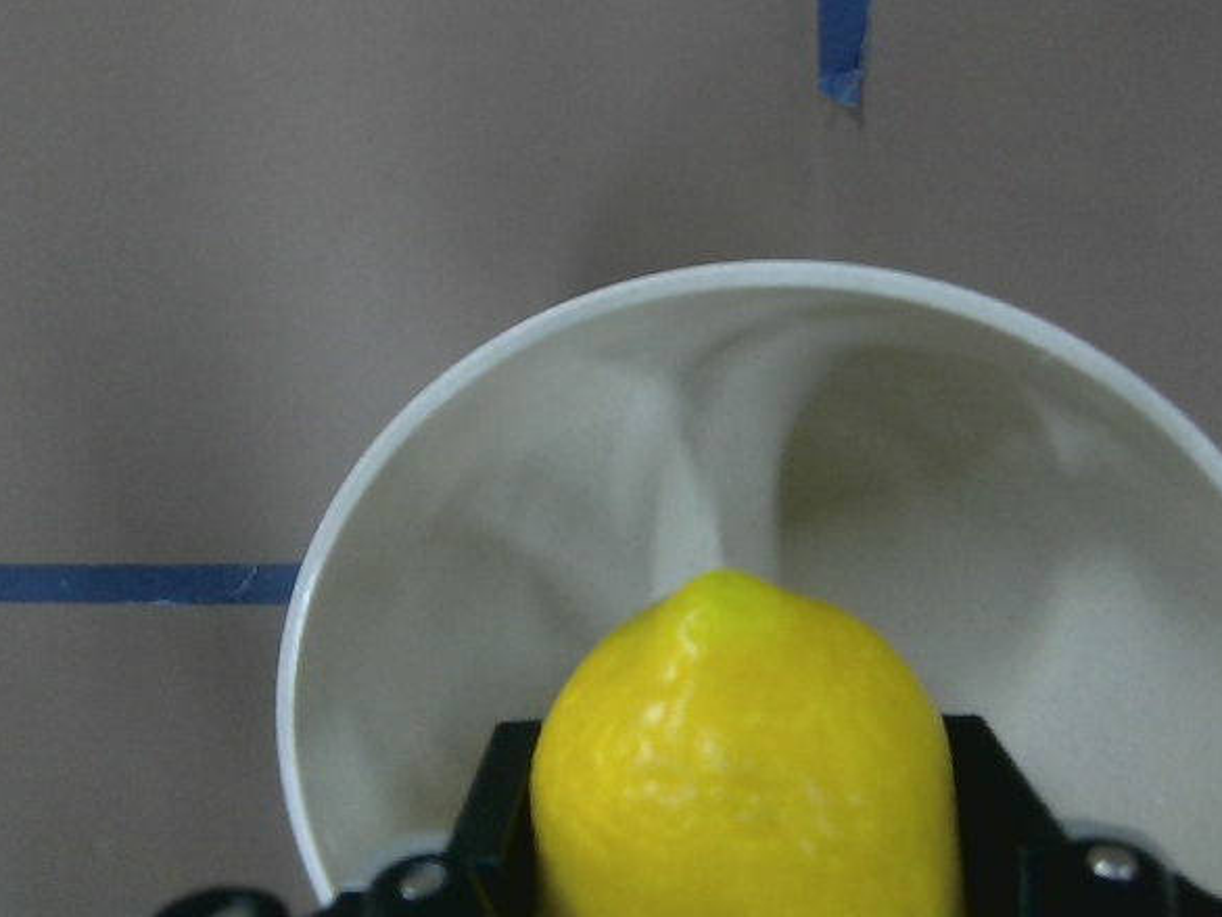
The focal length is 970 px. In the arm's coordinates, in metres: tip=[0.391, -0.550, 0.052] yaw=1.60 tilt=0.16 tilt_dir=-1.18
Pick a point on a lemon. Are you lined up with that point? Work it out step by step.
Lemon: at (740, 755)
Spot straight below the gripper: (757, 649)
Error right in the image ≈ 0.003 m
Error up in the image ≈ 0.020 m (measured parallel to the ground, though from here the point appears below the landing spot)
Image right, in the arm's axes = (cos(yaw), sin(yaw)) = (cos(1.60), sin(1.60)) = (-0.029, 1.000)
Image up, in the arm's axes = (-sin(yaw), cos(yaw)) = (-1.000, -0.029)
Move = error right · image right + error up · image up = 0.003 · (-0.029, 1.000) + 0.020 · (-1.000, -0.029) = (-0.020, 0.002) m
New position = tip + move = (0.391, -0.550) + (-0.020, 0.002) = (0.371, -0.548) m
Distance to move = √((-0.020)² + 0.002²) = 0.02010 m
Lined up (within 0.02 m)? 0.02010 ≥ 0.02, so no
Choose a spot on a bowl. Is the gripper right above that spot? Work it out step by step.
Bowl: at (895, 445)
Spot straight below the gripper: (757, 649)
Error right in the image ≈ 0.028 m
Error up in the image ≈ 0.046 m
Image right, in the arm's axes = (cos(yaw), sin(yaw)) = (cos(1.60), sin(1.60)) = (-0.029, 1.000)
Image up, in the arm's axes = (-sin(yaw), cos(yaw)) = (-1.000, -0.029)
Move = error right · image right + error up · image up = 0.028 · (-0.029, 1.000) + 0.046 · (-1.000, -0.029) = (-0.047, 0.027) m
New position = tip + move = (0.391, -0.550) + (-0.047, 0.027) = (0.344, -0.523) m
Distance to move = √((-0.047)² + 0.027²) = 0.054 m
Lined up (within 0.02 m)? 0.054 ≥ 0.02, so no
